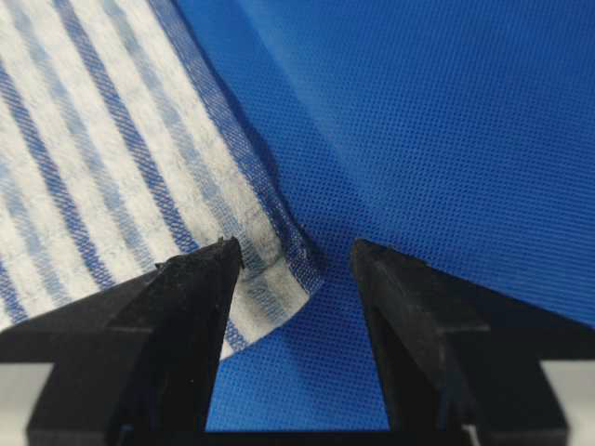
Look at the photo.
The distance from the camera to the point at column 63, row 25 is 194mm.
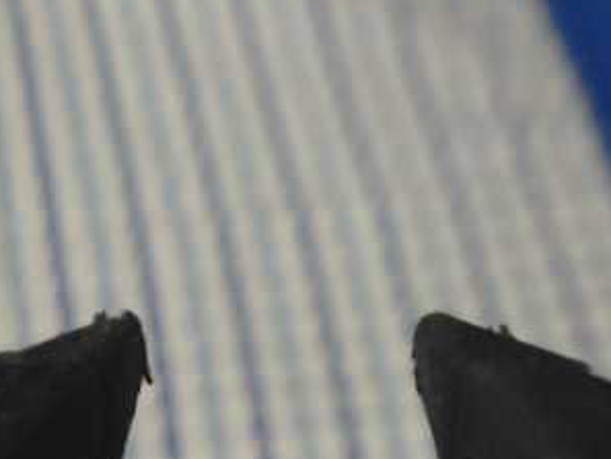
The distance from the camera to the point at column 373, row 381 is 418mm.
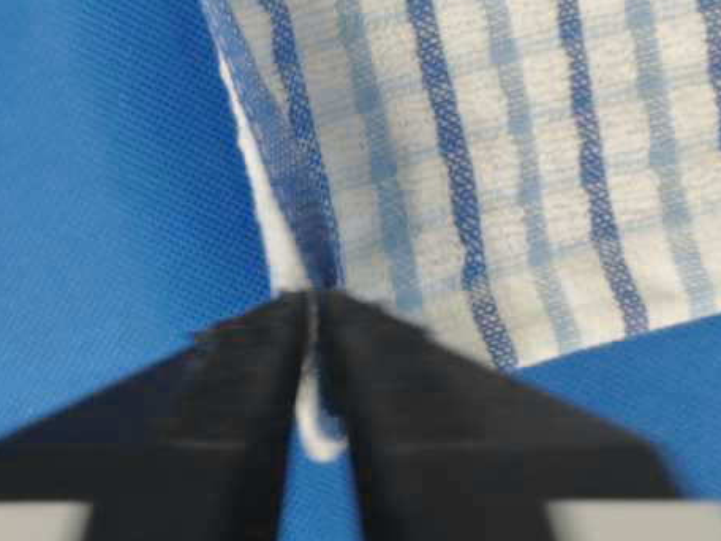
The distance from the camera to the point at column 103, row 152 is 206mm.
